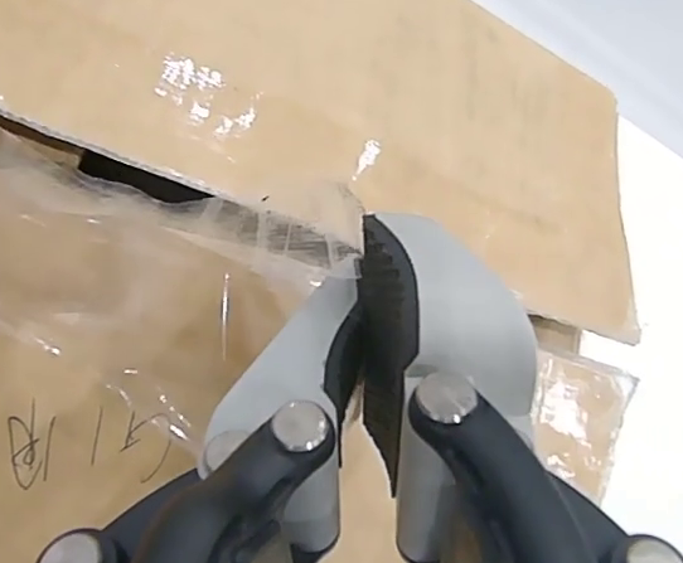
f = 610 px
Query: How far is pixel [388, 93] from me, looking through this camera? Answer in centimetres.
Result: 20cm
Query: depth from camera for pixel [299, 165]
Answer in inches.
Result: 7in
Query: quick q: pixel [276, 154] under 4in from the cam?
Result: no
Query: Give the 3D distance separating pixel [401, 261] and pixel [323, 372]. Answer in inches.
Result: 1in
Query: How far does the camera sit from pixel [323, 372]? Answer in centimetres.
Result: 10cm
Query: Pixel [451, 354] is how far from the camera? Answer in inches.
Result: 4in
